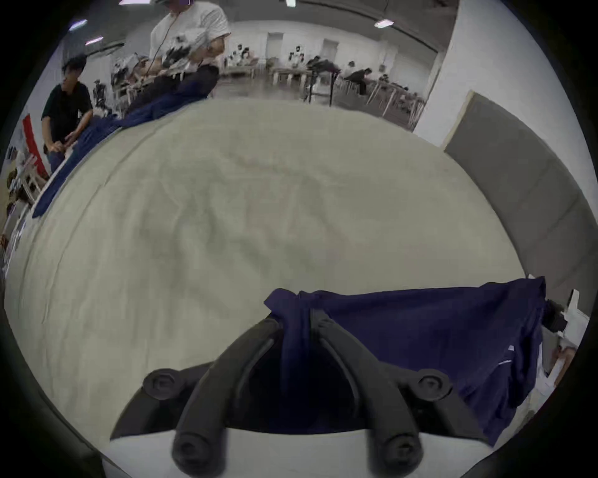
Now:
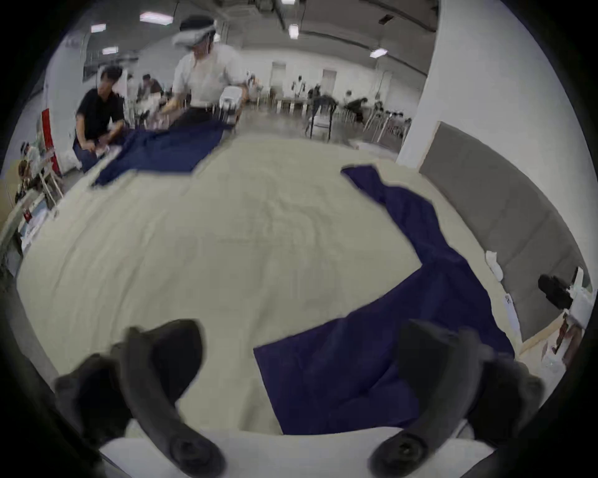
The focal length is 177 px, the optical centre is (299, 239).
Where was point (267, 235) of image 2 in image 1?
[161, 342]
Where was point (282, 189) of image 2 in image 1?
[224, 188]
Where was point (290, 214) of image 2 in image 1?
[221, 268]
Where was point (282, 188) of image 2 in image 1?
[223, 185]
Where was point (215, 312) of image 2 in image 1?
out of view
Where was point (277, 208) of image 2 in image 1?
[194, 251]
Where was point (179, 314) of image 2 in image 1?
out of view
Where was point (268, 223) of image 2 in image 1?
[166, 303]
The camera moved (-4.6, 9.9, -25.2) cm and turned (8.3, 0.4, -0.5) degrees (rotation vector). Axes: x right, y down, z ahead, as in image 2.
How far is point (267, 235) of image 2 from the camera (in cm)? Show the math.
Match in image 1: (161, 342)
Lens distortion: too large to triangulate
Depth by eye ~ 33.2 cm
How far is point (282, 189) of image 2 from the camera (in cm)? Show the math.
Match in image 1: (224, 188)
Lens distortion: too large to triangulate
Depth by eye ~ 44.9 cm
